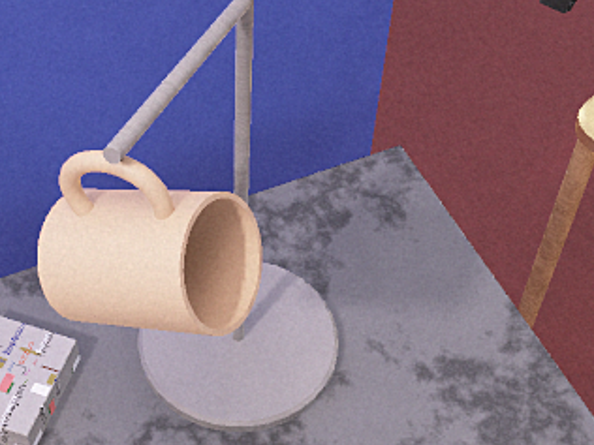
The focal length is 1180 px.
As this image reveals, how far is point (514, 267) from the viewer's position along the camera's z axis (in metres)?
1.851

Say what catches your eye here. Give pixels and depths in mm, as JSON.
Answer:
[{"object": "box", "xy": [6, 382], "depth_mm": 822}, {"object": "mug", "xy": [143, 248], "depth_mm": 533}]

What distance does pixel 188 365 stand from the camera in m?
0.856

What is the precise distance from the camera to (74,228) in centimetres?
55.8

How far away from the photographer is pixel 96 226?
0.552 metres

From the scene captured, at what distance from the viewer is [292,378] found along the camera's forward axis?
2.804ft

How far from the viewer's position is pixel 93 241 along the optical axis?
549 mm

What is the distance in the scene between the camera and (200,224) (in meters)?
0.589

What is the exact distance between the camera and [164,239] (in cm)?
52.8
